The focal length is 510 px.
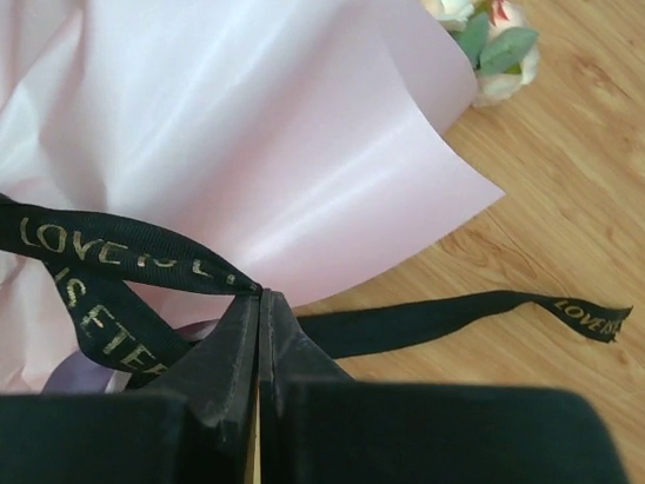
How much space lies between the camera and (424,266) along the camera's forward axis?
0.301 m

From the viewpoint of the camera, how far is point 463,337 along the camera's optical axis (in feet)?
0.991

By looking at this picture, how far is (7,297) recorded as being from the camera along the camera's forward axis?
16.1 centimetres

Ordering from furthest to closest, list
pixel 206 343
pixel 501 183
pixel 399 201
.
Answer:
pixel 501 183, pixel 399 201, pixel 206 343

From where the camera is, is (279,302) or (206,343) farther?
(279,302)

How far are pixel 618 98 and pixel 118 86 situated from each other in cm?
38.6

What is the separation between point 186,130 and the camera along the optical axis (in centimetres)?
16.2

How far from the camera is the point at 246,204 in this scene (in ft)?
0.589

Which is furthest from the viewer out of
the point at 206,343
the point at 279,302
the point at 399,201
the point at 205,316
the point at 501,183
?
the point at 501,183

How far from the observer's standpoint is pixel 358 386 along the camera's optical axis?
0.035m

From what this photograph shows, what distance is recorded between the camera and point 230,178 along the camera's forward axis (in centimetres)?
17.5

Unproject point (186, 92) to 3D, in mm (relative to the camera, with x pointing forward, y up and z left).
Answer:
(161, 49, 45)

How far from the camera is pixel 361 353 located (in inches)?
10.65

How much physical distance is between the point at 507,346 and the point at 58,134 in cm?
26.9

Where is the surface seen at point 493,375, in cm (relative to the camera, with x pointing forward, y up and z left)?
(30.5, -7.7, -9.7)

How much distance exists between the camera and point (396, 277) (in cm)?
29.2

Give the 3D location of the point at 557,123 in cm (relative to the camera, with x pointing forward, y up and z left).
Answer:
(37.4, 8.3, -16.2)

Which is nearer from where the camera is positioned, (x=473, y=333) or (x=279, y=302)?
(x=279, y=302)

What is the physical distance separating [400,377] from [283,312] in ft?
0.589

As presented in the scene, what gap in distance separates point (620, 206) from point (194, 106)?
1.094ft

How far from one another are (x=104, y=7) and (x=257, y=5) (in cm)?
5.0

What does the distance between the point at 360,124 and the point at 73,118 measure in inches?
3.90

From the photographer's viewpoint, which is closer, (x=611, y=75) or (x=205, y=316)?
(x=205, y=316)
